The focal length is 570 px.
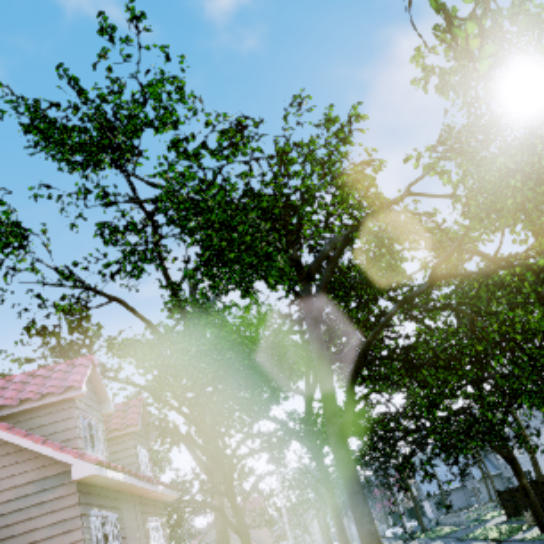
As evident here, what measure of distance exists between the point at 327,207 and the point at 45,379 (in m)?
9.78

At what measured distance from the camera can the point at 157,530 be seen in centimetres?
1904

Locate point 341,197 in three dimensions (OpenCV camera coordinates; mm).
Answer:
(2455, -2423, 18820)

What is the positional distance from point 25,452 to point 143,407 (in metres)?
7.08

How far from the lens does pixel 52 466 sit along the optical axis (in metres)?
13.5

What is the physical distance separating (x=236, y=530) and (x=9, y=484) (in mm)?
12926

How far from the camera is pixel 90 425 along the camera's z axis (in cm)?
1538

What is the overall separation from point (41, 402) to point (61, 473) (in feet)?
6.19

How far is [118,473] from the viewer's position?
14669 millimetres

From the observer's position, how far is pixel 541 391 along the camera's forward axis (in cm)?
1804

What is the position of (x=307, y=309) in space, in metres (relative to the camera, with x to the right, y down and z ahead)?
(1.52, 1.47, 21.47)

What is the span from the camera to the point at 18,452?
13.7 metres

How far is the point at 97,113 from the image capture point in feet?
100.0

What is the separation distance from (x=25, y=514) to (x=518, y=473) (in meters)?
25.2

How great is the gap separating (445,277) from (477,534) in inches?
1189

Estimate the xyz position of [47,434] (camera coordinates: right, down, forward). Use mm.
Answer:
(-5097, 3864, 14239)

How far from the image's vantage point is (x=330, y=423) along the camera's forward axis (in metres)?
19.6

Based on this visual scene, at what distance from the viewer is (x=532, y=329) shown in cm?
1689
